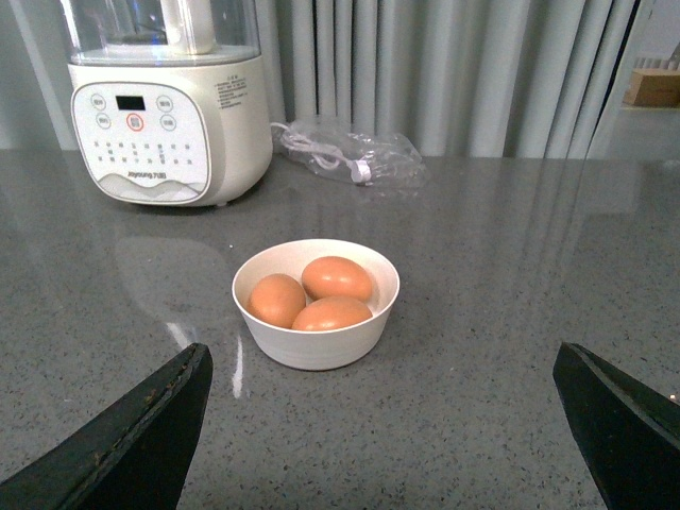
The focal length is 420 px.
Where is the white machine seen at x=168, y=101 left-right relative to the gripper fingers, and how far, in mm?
Left 185 millimeters.
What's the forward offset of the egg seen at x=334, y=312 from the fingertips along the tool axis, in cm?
Around 14.7 centimeters.
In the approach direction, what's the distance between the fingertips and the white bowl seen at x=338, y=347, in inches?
Around 5.1 inches.
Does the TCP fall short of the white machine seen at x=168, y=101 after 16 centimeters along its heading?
Yes.
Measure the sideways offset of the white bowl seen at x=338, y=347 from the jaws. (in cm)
Left 1.0 centimeters.
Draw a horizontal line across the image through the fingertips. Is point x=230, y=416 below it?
Yes.
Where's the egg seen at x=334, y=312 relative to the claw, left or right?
Left.
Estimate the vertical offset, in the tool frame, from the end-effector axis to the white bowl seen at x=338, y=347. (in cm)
Down 11.4 centimeters.
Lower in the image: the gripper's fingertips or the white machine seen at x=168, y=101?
The gripper's fingertips.
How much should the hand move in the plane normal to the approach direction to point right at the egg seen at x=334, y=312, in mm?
Left 13 millimeters, down 99 millimeters.
